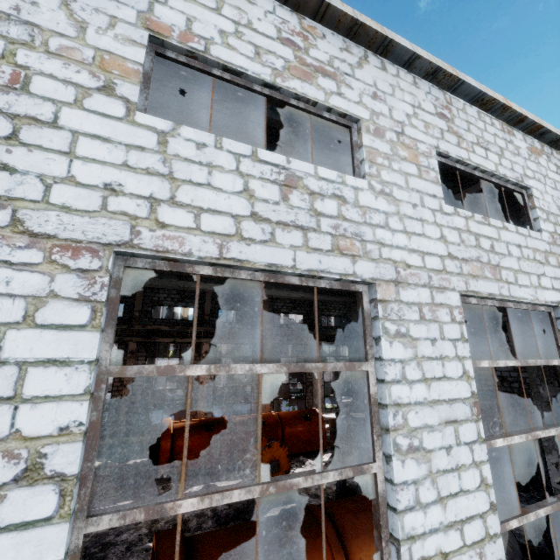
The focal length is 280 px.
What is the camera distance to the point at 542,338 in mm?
5988

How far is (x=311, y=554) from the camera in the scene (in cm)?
544

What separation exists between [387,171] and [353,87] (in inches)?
57.3

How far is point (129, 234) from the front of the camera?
251 cm

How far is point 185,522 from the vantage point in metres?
9.84

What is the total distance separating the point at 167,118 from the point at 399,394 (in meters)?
6.96

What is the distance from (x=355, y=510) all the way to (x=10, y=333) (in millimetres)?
7625

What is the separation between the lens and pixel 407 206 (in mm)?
4164

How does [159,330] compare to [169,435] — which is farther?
[159,330]

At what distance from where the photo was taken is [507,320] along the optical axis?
6633 mm

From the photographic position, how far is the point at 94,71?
274 cm

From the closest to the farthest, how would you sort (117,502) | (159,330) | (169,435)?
(117,502) < (169,435) < (159,330)

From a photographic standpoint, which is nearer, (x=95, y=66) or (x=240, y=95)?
(x=95, y=66)

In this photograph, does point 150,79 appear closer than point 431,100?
Yes

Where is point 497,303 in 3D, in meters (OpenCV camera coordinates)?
(3.68, 0.39, 4.74)

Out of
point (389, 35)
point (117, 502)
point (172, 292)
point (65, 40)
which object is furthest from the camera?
point (172, 292)

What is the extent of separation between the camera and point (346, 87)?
425cm

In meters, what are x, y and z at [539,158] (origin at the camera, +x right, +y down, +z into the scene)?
(6.02, -2.81, 6.50)

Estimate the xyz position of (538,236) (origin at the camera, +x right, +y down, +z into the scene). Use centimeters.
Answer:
(515, -86, 558)

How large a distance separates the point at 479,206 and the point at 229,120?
30.2ft

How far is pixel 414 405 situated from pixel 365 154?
3.41m

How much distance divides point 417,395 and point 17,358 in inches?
154

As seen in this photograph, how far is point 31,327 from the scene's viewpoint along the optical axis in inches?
81.8
